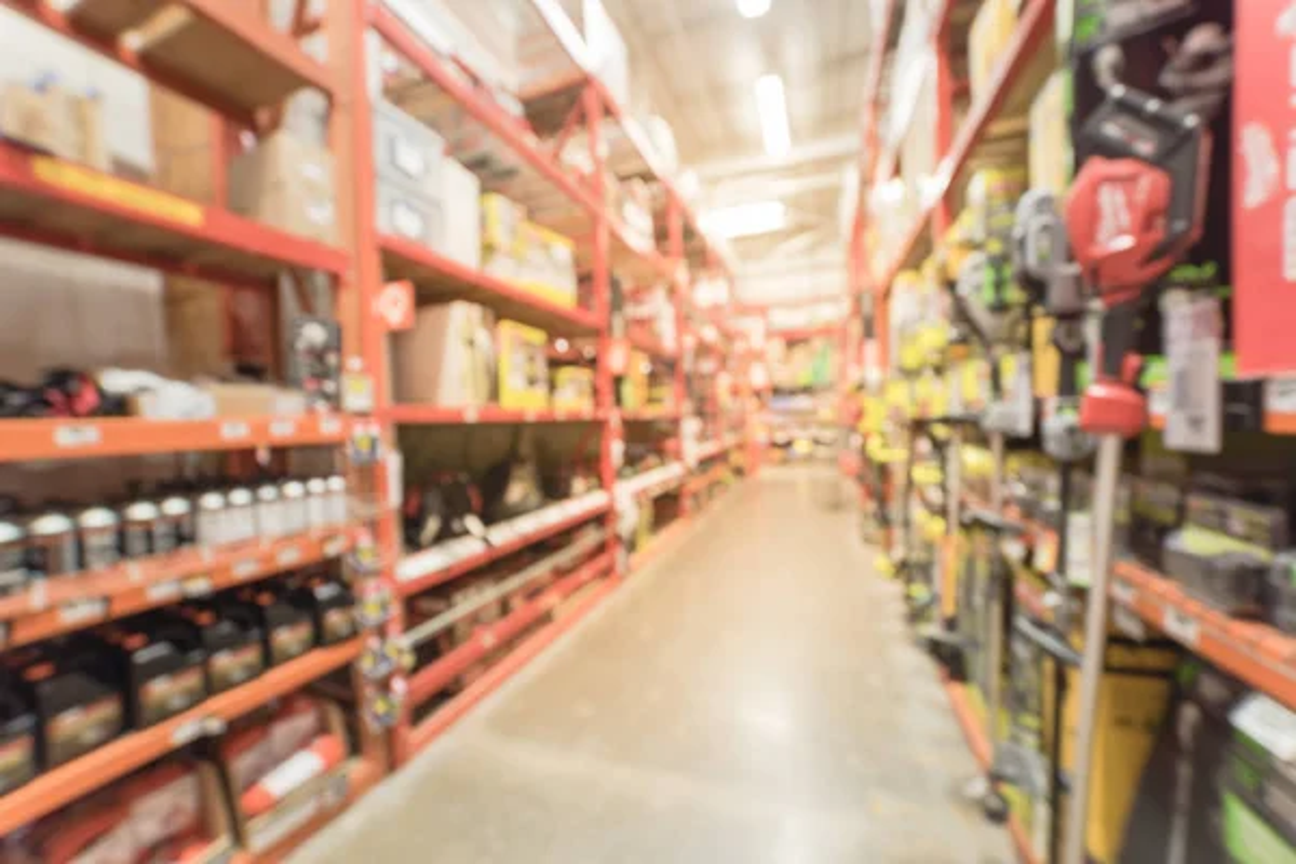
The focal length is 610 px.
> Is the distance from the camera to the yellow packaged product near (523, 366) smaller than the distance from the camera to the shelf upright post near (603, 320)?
yes
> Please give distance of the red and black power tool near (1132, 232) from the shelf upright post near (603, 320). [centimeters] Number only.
246.7
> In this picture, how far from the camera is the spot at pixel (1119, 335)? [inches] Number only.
37.8
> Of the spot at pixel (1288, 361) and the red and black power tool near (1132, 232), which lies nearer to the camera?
spot at pixel (1288, 361)
